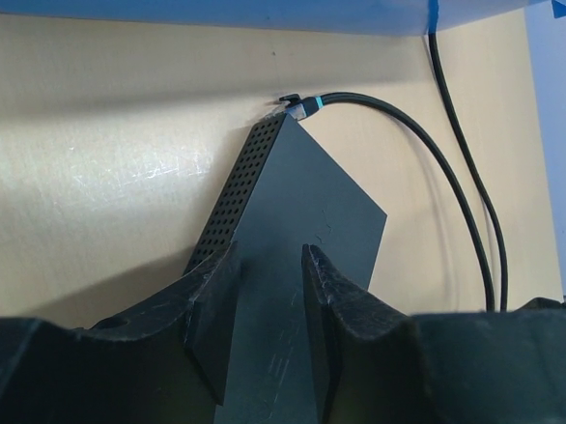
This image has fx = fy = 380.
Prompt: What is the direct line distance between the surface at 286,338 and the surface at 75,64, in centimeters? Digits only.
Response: 14.1

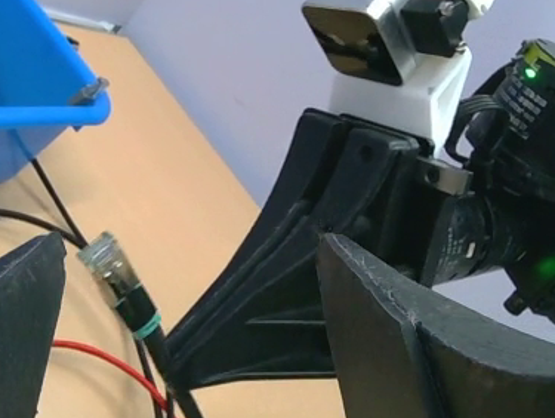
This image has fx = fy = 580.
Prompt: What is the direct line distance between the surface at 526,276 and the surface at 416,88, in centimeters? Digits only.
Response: 13.6

